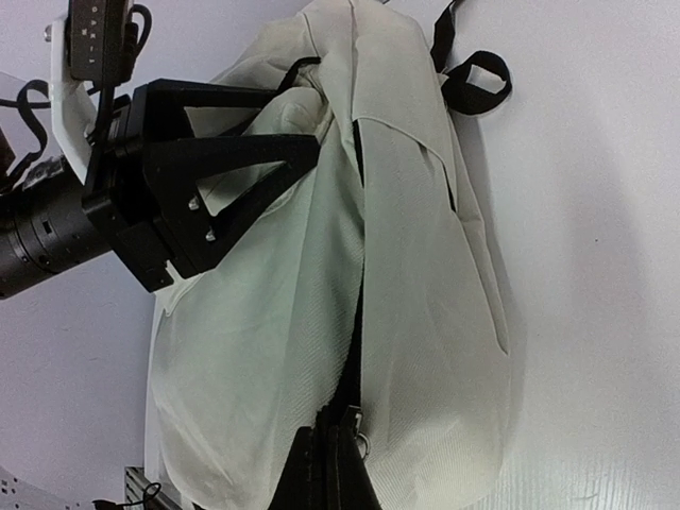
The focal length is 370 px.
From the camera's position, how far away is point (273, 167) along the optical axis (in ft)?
0.57

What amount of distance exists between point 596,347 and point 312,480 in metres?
0.20

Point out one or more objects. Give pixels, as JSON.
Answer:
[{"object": "zip", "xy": [359, 319]}]

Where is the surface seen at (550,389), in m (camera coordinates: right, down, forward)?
(0.139, 0.085, 0.194)

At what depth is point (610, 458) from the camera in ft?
0.50

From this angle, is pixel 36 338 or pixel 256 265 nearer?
pixel 256 265

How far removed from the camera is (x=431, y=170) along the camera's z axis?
0.576 feet

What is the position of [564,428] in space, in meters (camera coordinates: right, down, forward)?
(0.145, 0.108, 0.180)

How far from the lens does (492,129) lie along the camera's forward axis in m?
0.27

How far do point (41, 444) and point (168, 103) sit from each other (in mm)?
695

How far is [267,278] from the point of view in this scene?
0.569 feet

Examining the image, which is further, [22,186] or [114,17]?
[22,186]

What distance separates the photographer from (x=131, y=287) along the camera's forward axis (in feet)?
2.26

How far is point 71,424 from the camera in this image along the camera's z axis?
1.728 ft

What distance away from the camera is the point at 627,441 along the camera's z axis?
0.15 metres

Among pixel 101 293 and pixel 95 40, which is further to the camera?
pixel 101 293

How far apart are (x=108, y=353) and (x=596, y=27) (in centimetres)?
87.6
